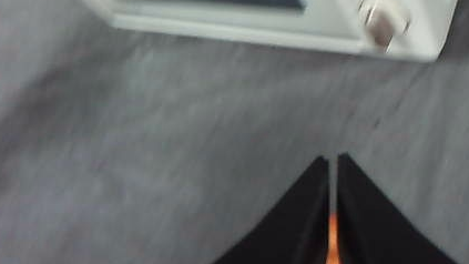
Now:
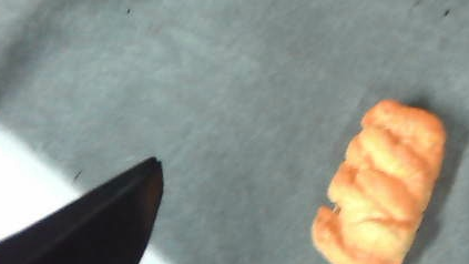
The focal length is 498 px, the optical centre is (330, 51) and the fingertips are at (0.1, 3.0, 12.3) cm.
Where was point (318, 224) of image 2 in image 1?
out of view
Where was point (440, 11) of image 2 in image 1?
[371, 123]
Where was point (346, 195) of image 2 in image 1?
out of view
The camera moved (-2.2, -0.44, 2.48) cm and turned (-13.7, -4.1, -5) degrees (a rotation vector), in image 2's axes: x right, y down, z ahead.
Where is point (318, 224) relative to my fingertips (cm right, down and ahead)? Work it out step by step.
Same point in image 1: out of view, so can't triangulate
Estimated depth ~ 29.9 cm
Right of the camera = (x - centre x) * depth / focal length = (318 - 330) * 29.9 / 498 = -0.7 cm
Down from the camera = (y - centre y) * depth / focal length = (224 - 51) * 29.9 / 498 = 10.4 cm
Offset = (right, down, depth) - fingertips = (-0.7, 10.4, 29.9) - (0.1, 3.0, 12.3) = (-0.8, 7.4, 17.6) cm
If I closed now, would that point be between the fingertips? no
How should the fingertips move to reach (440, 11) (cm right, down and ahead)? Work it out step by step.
Same point in image 1: (371, 123)
Lens distortion: small
Corrected for the turn = (371, 123) rotated by (13.7, 4.1, 5) degrees = (406, 8)
Parallax in x = 406 - 440 = -34 px
Pixels from centre = 406 - 330 = 76 px
Depth = (focal length * move right - pixels from centre * move ahead) / parallax = (498 * (-2.2) - 76 * 2.48) / (-34) = (-1095.6 - 188.48) / (-34) = -1284.08 / (-34) = 37.8 cm
Right of the camera = (x - centre x) * depth / focal length = (440 - 330) * 37.8 / 498 = 8.3 cm
Down from the camera = (y - centre y) * depth / focal length = (11 - 51) * 37.8 / 498 = -3.0 cm
Offset = (right, down, depth) - fingertips = (8.3, -3.0, 37.8) - (0.1, 3.0, 12.3) = (8.2, -6.0, 25.5) cm
If I closed now, would that point be between the fingertips? no
